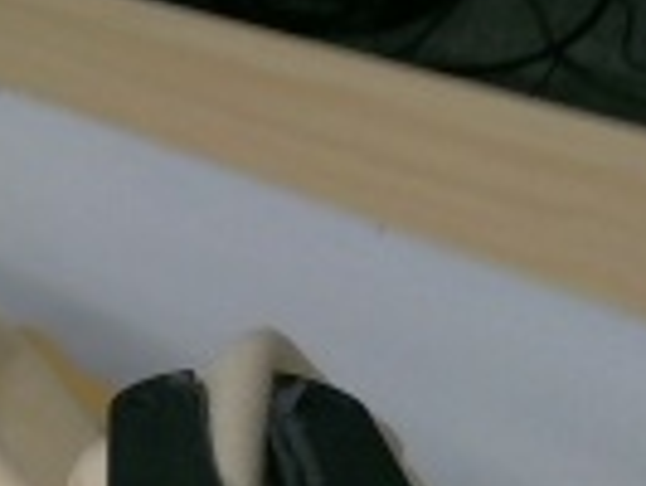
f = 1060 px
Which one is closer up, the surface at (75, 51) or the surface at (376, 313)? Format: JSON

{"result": "surface at (376, 313)"}

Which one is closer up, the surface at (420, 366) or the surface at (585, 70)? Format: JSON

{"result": "surface at (420, 366)"}

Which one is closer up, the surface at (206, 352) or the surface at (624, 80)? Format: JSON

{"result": "surface at (206, 352)"}

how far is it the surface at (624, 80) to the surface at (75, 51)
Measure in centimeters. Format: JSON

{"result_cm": 109.6}

